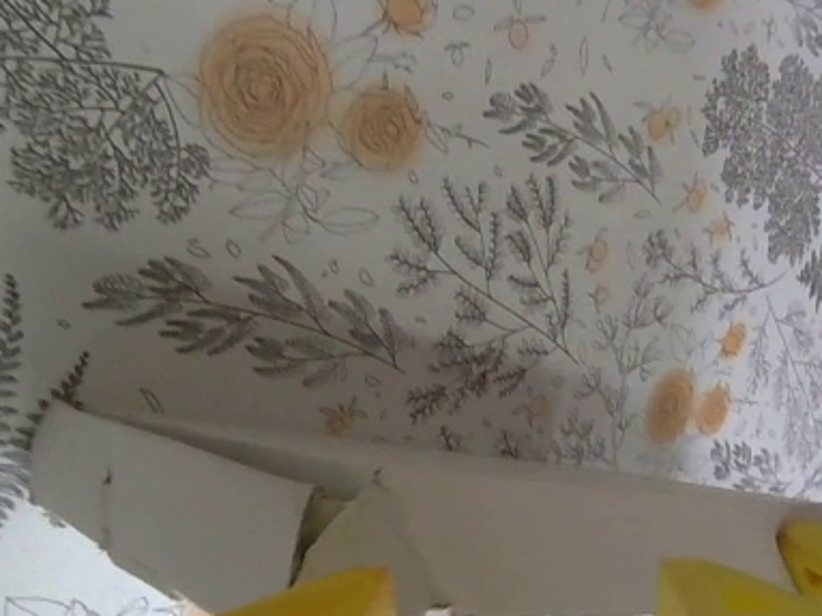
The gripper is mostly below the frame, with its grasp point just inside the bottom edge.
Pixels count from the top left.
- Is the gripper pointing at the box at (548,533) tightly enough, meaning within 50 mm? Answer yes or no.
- yes
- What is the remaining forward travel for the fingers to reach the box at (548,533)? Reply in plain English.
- Roughly 48 mm ahead of the tips.
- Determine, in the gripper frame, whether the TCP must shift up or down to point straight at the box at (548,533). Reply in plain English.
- You'd move down.
